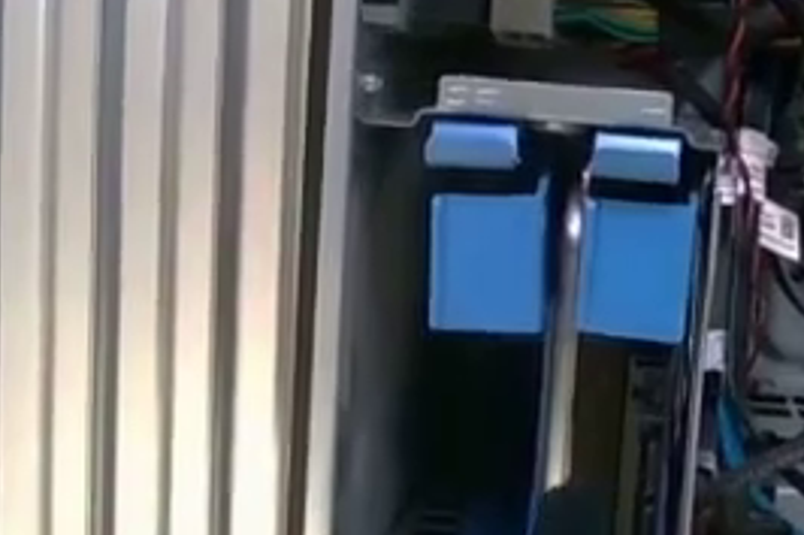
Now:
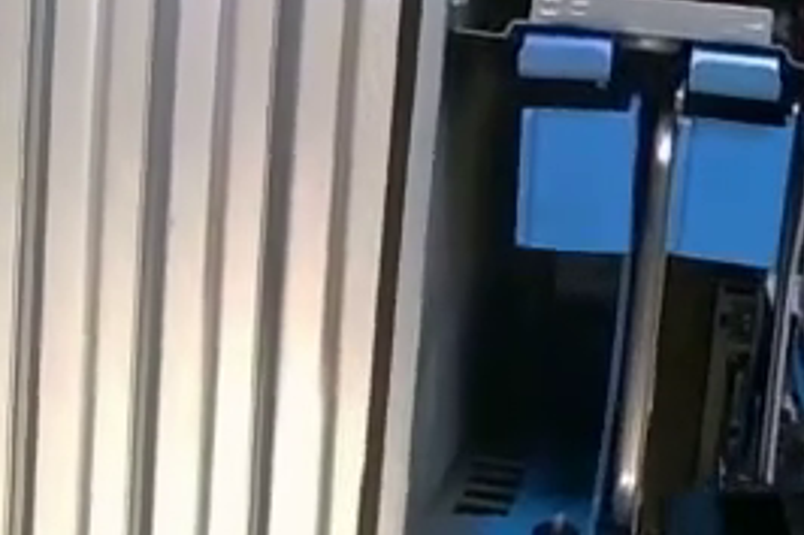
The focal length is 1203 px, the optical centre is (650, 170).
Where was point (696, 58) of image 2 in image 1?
[600, 143]
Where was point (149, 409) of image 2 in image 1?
[105, 461]
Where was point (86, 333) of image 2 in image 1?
[40, 389]
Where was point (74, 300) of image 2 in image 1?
[27, 357]
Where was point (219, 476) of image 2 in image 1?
[176, 525]
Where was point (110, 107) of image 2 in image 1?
[57, 166]
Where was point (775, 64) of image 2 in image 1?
[674, 147]
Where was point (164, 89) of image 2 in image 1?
[111, 147]
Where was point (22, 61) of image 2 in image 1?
out of view
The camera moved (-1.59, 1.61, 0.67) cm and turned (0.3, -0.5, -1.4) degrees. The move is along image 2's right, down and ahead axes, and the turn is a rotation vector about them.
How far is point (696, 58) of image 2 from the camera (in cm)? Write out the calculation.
In image 1: (600, 143)
Lens distortion: small
With the camera's turn undone = (600, 143) rotated by (-0.3, 0.5, 1.4) degrees = (611, 148)
Disparity in y = 148 - 58 = 90 px
Pixels from centre = 148 - 170 = -22 px
Depth = (focal length * move down - pixels from centre * move ahead) / disparity = (1203 * 1.61 - (-22) * 0.67) / 90 = (1936.83 - (-14.74)) / 90 = 1951.57 / 90 = 21.7 cm
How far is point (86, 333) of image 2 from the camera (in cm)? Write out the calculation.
In image 1: (40, 389)
Lens distortion: small
With the camera's turn undone = (40, 389) rotated by (-0.3, 0.5, 1.4) degrees = (47, 380)
Disparity in y = 380 - 333 = 47 px
Pixels from centre = 380 - 170 = 210 px
Depth = (focal length * move down - pixels from centre * move ahead) / disparity = (1203 * 1.61 - 210 * 0.67) / 47 = (1936.83 - 140.7) / 47 = 1796.13 / 47 = 38.2 cm
